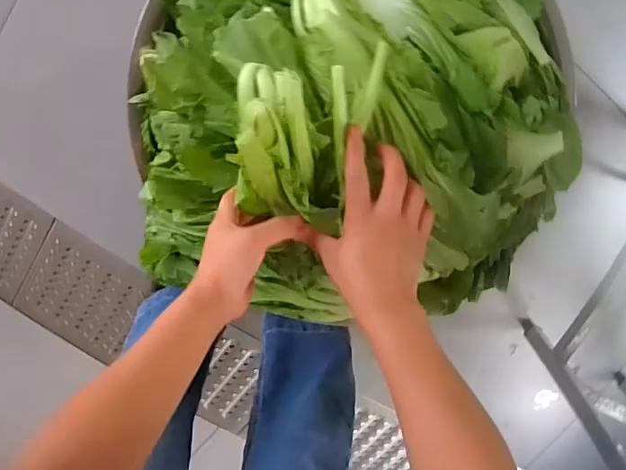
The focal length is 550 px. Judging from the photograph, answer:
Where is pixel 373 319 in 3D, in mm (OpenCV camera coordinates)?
(51, 69, 449)

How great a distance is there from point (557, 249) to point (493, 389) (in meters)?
0.40

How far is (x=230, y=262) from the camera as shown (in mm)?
444

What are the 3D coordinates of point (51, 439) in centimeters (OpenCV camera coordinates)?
(-14.8, 12.8, 28.8)

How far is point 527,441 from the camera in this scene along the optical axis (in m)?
1.45

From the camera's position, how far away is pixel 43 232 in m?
0.99

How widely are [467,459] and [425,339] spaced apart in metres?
0.11

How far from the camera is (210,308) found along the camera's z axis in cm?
43.3

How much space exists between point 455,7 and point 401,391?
17.84 inches

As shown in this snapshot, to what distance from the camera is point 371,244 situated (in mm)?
457

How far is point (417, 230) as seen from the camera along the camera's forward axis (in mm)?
475

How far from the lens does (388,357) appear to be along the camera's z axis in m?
0.43

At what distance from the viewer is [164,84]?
52.8 centimetres

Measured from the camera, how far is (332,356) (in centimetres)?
89.4

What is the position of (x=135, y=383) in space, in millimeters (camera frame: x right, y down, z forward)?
(-121, 108, 368)
